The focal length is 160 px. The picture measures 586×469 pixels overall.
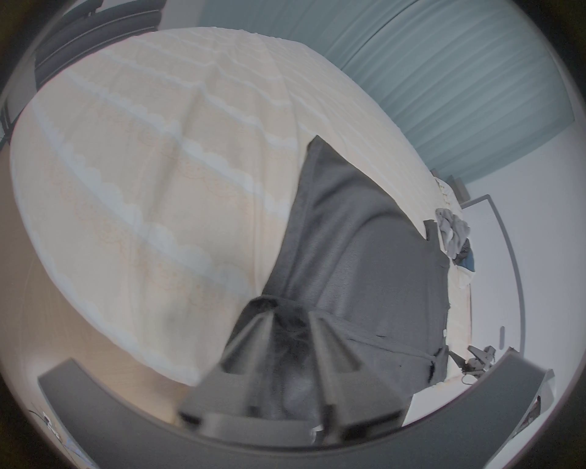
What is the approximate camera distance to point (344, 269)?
14.8 cm

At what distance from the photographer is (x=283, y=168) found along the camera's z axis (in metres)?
0.15

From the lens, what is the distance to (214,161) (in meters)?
0.12

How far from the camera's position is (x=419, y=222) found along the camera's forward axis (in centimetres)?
35.3

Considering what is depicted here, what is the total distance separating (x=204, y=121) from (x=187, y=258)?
0.13 metres

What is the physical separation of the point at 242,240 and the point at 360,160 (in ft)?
0.85

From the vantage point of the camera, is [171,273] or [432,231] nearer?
[171,273]

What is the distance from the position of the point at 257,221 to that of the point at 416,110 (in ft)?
5.53

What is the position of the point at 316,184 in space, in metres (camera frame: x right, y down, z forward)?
(0.026, -0.053, 0.163)

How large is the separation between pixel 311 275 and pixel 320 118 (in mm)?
264

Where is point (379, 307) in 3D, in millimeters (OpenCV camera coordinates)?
(102, 86, 161)

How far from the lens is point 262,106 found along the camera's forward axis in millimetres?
171

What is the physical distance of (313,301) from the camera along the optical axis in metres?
0.12

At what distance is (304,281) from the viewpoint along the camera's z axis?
12.0 cm

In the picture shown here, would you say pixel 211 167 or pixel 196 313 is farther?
pixel 211 167

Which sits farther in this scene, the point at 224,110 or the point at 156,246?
the point at 224,110

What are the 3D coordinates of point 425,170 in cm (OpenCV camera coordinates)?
(92.6, -44.4, 84.9)

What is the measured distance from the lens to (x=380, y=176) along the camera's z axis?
0.941 feet

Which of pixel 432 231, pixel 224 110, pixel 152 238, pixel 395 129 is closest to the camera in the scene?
pixel 152 238

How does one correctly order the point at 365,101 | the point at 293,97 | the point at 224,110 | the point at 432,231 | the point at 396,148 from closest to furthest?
1. the point at 224,110
2. the point at 293,97
3. the point at 432,231
4. the point at 396,148
5. the point at 365,101

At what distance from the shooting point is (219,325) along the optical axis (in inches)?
3.60

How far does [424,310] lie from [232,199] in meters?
0.37

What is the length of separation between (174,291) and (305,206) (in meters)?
0.12
